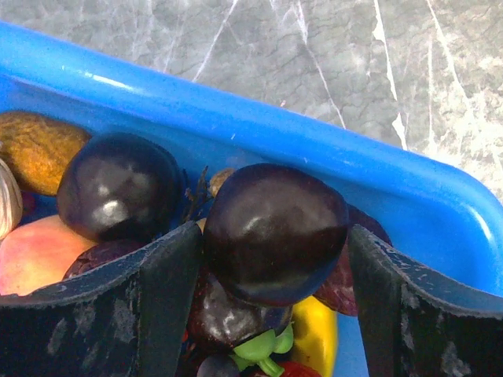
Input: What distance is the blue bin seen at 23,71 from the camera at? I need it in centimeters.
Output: It's roughly 11.6 cm from the lens.
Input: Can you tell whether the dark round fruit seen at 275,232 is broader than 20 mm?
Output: yes
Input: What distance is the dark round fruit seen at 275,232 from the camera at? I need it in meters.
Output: 0.126 m or so.
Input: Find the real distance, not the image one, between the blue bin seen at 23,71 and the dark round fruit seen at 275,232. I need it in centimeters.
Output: I'd say 10.5 cm.
